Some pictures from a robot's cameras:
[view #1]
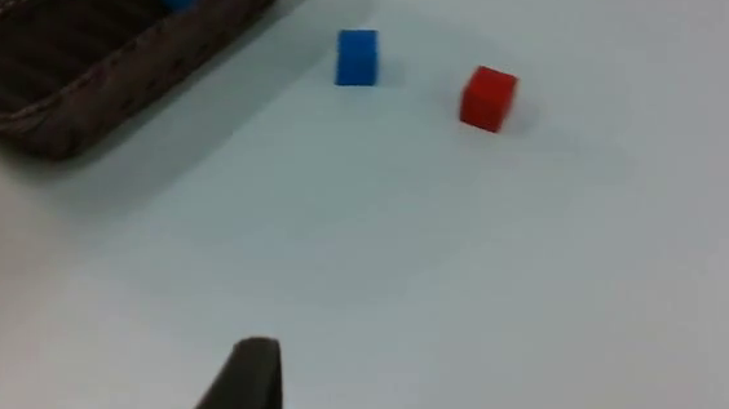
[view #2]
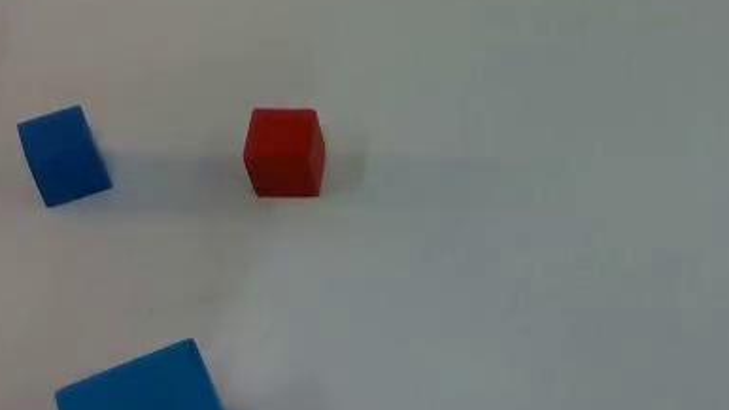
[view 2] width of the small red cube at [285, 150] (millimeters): 36
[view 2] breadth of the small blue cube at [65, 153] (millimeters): 30
